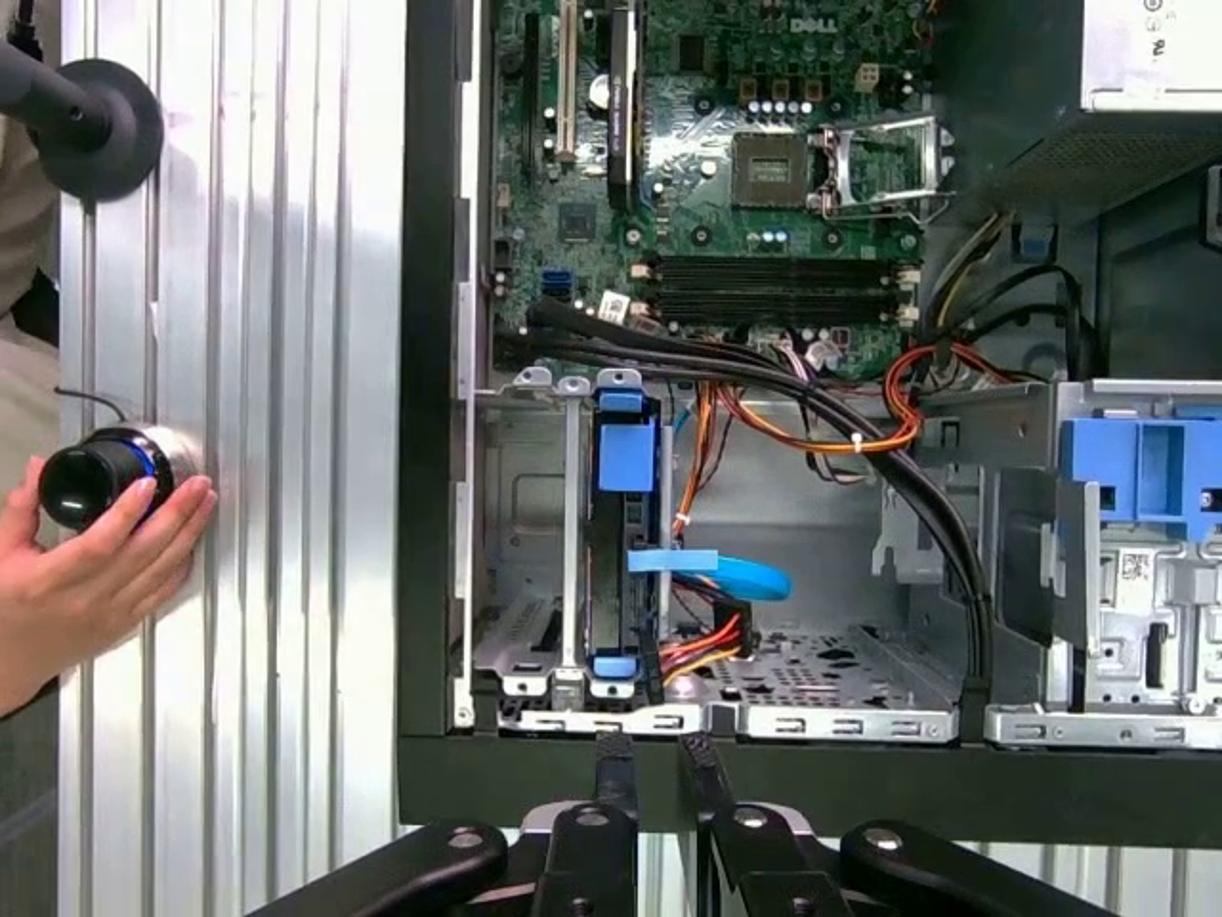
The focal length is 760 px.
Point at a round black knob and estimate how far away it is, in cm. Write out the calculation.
Position in the image: (86, 476)
Endpoints: (63, 448), (110, 503)
Span in pixels = √((110 − 63)² + (503 − 448)²) = 72 px
True span ≈ 3.9 cm
Depth = focal length × true span / span in pixels = 760 × 3.9 / 72 = 41.2 cm
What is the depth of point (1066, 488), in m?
0.274
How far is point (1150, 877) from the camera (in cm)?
45.5
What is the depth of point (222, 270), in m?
0.458
